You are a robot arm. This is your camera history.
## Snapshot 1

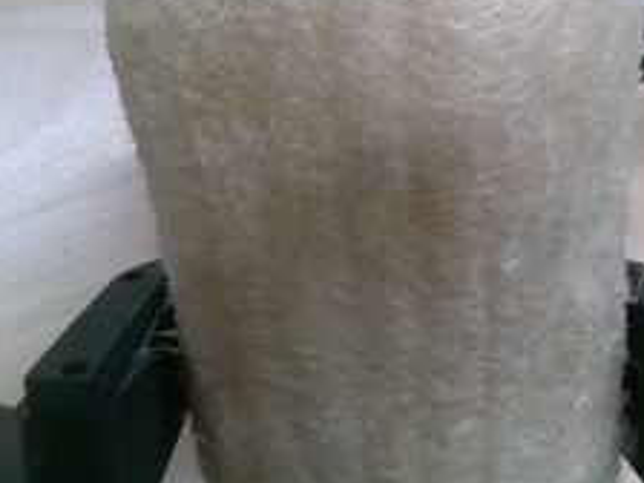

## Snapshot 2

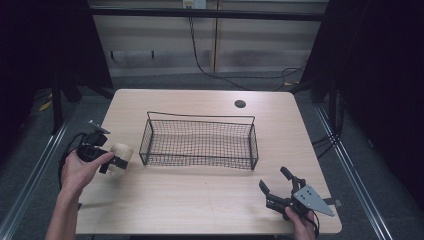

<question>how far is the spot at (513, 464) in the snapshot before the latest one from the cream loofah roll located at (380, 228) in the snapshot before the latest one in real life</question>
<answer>1 inch</answer>
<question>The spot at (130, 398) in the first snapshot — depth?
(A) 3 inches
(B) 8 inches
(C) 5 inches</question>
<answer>(A)</answer>
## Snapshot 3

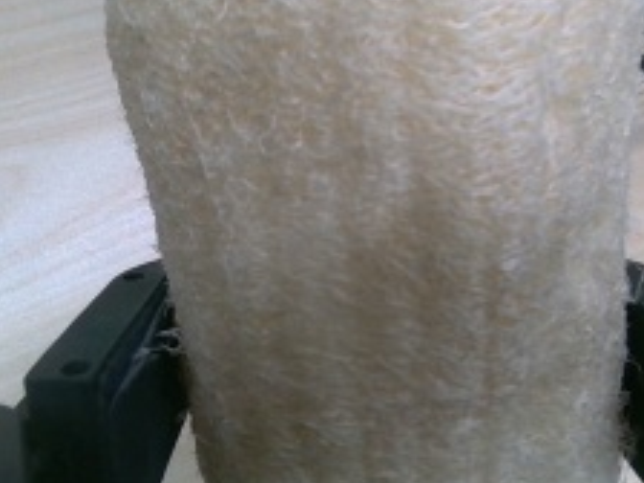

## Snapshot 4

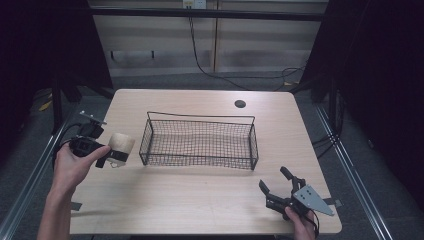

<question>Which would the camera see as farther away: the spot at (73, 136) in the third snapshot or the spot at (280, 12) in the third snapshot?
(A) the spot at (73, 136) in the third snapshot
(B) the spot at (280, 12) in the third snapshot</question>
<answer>(A)</answer>
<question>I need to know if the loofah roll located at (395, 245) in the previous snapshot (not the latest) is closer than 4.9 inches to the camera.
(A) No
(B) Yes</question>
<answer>(B)</answer>
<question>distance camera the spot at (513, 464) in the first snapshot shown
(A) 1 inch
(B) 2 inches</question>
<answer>(B)</answer>
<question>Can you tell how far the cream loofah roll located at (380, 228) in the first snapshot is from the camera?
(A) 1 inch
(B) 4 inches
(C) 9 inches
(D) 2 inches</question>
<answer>(D)</answer>
